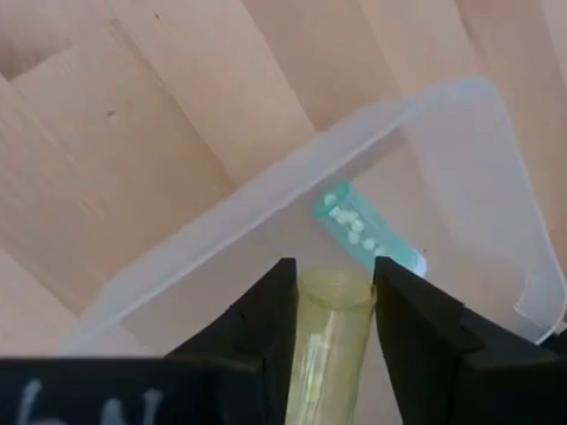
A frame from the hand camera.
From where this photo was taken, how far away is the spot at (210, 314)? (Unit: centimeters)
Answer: Approximately 19.8 cm.
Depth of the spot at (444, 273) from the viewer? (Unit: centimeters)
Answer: I'd estimate 23.0 cm.
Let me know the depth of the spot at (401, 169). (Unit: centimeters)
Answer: Close to 20.5 cm.
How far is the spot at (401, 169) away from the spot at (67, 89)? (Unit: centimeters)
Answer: Looks like 16.0 cm.
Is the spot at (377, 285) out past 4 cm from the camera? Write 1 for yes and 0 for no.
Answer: 1
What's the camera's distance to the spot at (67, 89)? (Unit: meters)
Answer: Approximately 0.159 m.
